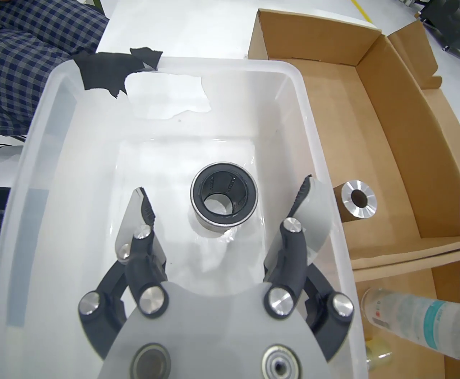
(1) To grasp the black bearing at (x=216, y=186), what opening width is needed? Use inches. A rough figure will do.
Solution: 2 inches.
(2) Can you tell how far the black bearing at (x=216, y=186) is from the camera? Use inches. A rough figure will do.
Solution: 6 inches.
